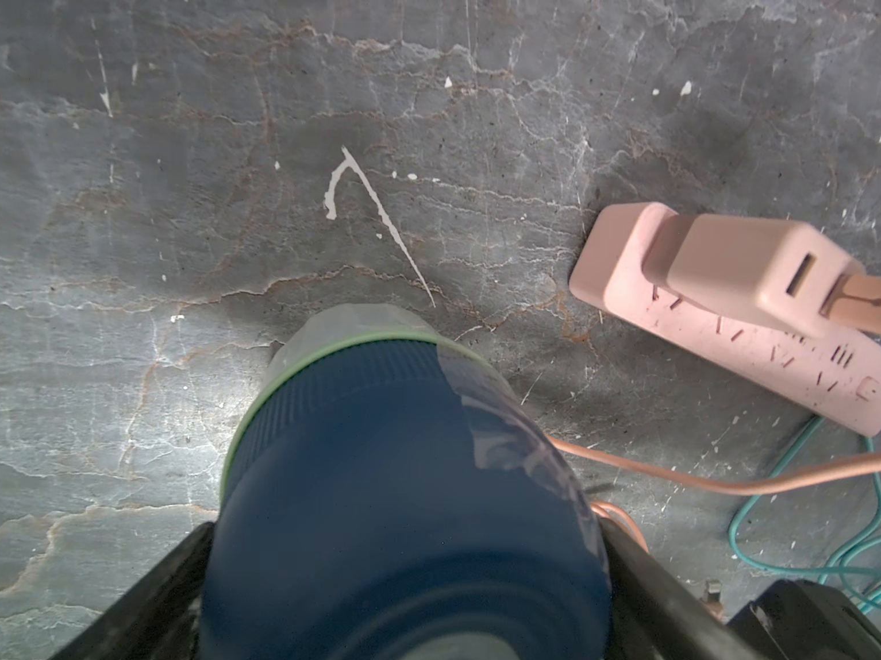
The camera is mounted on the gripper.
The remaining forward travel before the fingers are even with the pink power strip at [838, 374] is 11.0 cm.
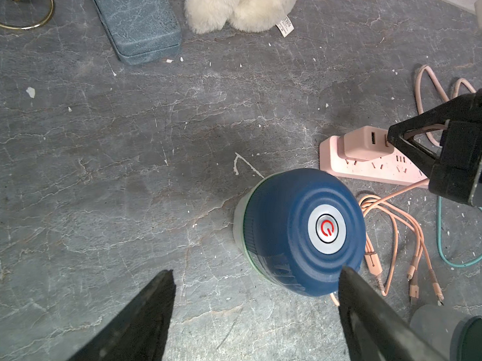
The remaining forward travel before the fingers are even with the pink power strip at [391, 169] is 19.4 cm.
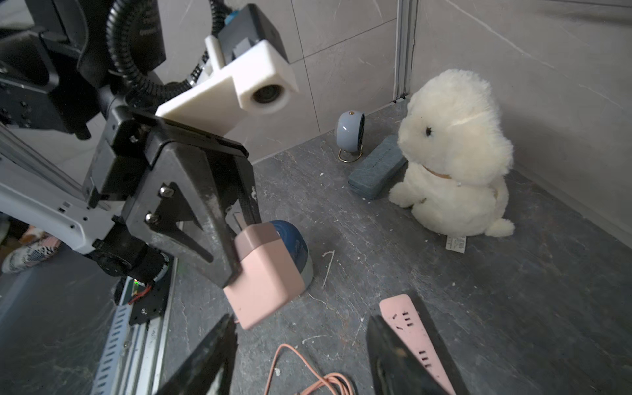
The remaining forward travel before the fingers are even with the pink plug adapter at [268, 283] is 2.3 cm.
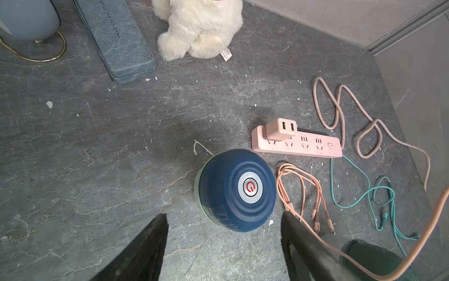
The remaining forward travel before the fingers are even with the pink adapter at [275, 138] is 18.2 cm.
